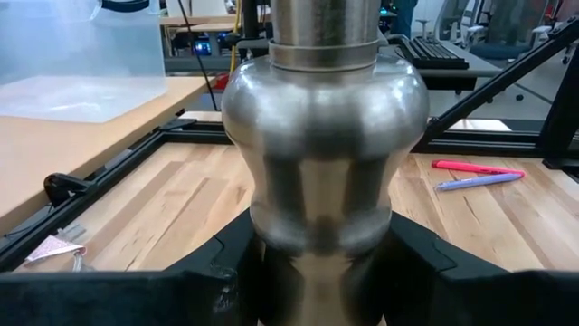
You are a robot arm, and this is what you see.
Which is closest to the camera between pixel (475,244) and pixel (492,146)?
pixel (475,244)
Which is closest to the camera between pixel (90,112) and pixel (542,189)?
pixel (542,189)
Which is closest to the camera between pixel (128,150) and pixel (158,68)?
pixel (128,150)
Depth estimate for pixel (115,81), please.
0.681 metres
